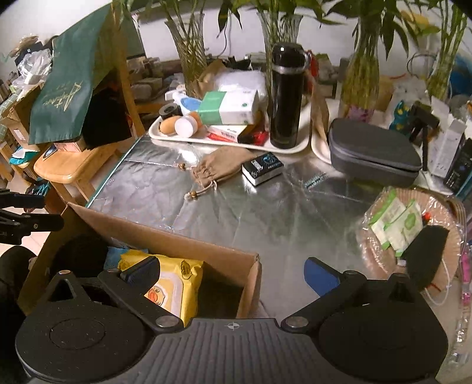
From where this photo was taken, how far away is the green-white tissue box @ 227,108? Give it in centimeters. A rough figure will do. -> 47
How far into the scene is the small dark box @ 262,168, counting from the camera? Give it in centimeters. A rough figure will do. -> 43
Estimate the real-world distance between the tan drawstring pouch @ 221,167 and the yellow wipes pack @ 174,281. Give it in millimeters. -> 311
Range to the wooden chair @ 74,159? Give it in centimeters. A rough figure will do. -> 62
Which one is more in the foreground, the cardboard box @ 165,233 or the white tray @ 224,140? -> cardboard box
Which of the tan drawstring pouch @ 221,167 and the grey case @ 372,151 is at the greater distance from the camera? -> tan drawstring pouch
